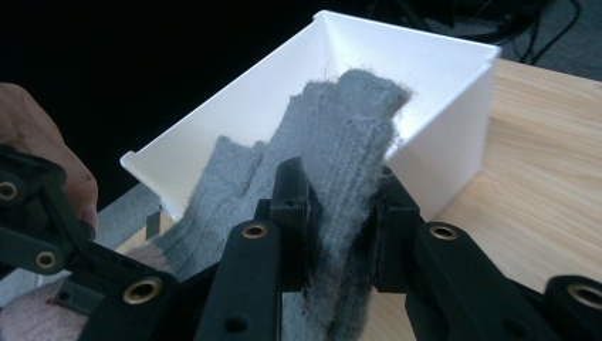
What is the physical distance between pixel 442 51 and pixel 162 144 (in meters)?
0.29

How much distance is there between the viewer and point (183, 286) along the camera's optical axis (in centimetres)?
6.3

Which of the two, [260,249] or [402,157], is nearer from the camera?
[260,249]

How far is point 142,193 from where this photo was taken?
1.54 m

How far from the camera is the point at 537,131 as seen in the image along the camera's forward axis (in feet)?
1.12

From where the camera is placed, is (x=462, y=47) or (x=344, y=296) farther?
(x=462, y=47)

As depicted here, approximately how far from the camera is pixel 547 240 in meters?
0.27

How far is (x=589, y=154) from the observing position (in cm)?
30.6

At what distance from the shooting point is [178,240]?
17.4 centimetres

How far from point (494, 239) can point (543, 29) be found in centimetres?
148.5

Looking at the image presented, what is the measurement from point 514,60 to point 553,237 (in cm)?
128.9

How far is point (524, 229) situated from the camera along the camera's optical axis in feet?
0.93

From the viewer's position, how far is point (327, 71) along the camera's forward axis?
408mm

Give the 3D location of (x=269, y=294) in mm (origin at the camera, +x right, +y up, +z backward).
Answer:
(-5, -21, -53)

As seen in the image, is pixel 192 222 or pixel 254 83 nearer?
pixel 192 222

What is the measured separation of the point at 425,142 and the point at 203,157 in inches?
9.54

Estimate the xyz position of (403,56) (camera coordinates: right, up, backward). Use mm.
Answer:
(104, 115, -310)

